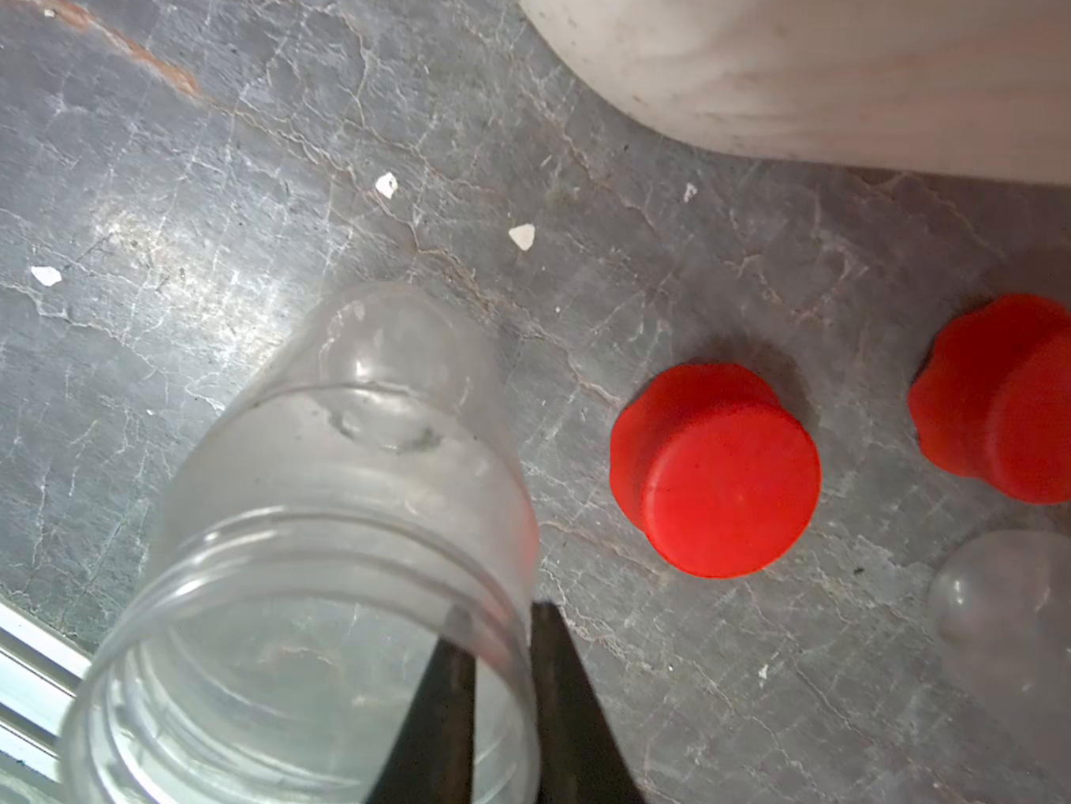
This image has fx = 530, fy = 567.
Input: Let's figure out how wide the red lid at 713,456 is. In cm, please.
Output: approx. 6.1 cm
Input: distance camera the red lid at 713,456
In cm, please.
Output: approx. 17.9 cm
